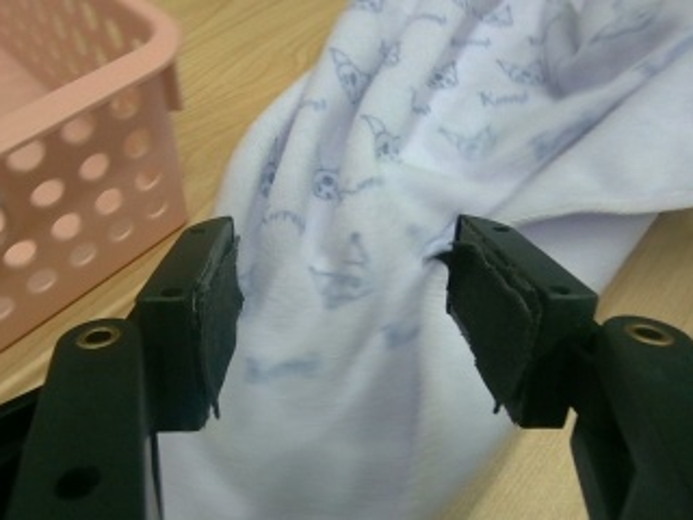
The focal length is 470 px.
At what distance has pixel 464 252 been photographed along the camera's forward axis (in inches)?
3.94

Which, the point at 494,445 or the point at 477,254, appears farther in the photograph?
the point at 494,445

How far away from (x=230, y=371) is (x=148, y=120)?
8.5 cm

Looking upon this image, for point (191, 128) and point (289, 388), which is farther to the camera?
point (191, 128)

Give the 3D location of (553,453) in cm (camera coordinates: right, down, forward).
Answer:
(6.6, 6.2, 15.6)

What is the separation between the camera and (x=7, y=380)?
0.147 m

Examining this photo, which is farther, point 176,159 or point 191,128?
point 191,128

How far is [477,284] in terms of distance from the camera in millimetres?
95

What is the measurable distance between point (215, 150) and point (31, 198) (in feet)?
0.343

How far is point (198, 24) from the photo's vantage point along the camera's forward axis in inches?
10.87

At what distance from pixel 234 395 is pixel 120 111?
9.4cm

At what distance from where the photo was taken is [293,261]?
0.173 metres

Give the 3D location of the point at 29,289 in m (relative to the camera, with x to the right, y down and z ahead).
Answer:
(-0.102, 0.009, 0.143)

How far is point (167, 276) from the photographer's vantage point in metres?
0.080

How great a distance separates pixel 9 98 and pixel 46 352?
0.150 metres

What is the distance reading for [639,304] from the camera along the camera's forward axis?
19.4 centimetres

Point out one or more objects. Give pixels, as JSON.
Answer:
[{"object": "bunched cloth", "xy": [362, 204]}]

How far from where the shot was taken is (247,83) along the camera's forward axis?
24.8cm
